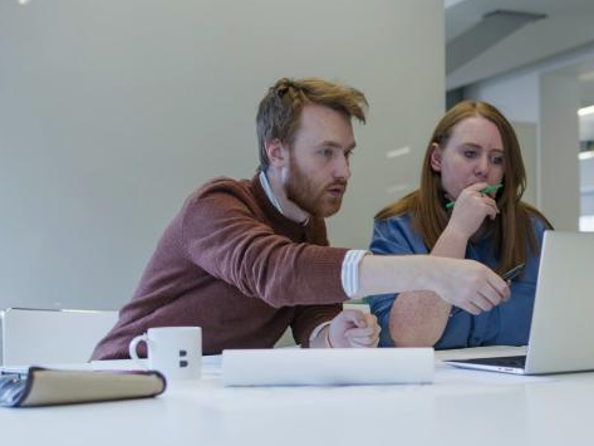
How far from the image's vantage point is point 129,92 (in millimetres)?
3272

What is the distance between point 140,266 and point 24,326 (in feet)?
3.71

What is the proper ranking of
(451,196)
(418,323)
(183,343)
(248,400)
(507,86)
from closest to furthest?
(248,400)
(183,343)
(418,323)
(451,196)
(507,86)

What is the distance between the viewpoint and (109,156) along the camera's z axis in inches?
127

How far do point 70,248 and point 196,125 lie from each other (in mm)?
658

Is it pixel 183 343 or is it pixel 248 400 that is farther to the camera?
pixel 183 343

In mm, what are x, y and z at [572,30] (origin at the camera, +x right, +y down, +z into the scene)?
(1939, -1355, 6169)

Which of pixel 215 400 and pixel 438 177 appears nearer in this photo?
pixel 215 400

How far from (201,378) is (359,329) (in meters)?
0.44

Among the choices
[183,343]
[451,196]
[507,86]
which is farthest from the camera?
[507,86]

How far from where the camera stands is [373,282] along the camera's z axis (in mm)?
1535

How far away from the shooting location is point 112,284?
3.21 metres

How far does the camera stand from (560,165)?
715cm

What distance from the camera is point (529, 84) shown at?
23.9 feet

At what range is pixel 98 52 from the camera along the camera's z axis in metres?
3.24

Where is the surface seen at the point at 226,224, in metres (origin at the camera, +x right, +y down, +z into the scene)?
(-0.14, 0.00, 1.81)

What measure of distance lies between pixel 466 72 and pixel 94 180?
15.6 feet

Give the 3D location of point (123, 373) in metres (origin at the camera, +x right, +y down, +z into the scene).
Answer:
(-0.24, 0.21, 1.24)

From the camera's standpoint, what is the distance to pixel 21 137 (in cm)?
310

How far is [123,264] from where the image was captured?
3.22 metres

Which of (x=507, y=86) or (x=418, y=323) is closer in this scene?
(x=418, y=323)

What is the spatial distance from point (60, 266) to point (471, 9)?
11.8ft

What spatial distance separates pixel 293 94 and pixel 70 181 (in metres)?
1.35
